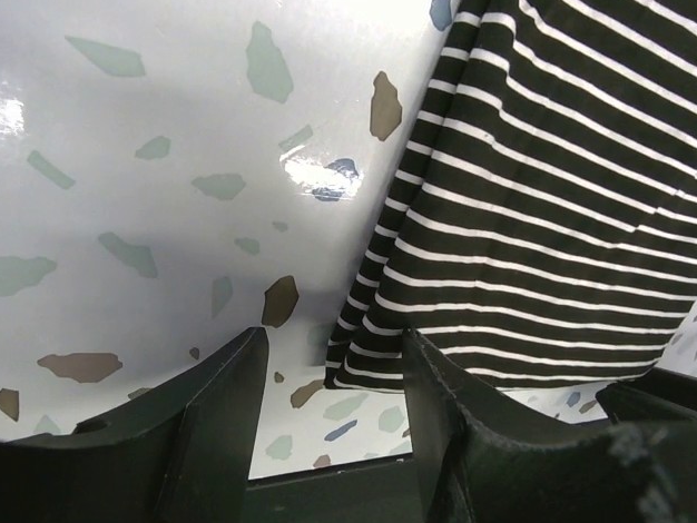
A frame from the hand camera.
distance from camera to the spot at pixel (x=308, y=396) - 176mm.
Euclidean distance the spot at pixel (x=19, y=210) to the spot at pixel (x=310, y=304) - 86mm.
camera proximity the spot at pixel (x=19, y=210) vs the spot at pixel (x=379, y=193) - The spot at pixel (x=19, y=210).
less depth (the spot at pixel (x=310, y=304) vs the spot at pixel (x=226, y=124)) - The spot at pixel (x=226, y=124).
estimated depth of the spot at pixel (x=423, y=296) - 155mm.
distance camera to the spot at pixel (x=442, y=373) - 99mm.
distance the spot at pixel (x=308, y=396) to the spot at pixel (x=442, y=373) - 90mm.
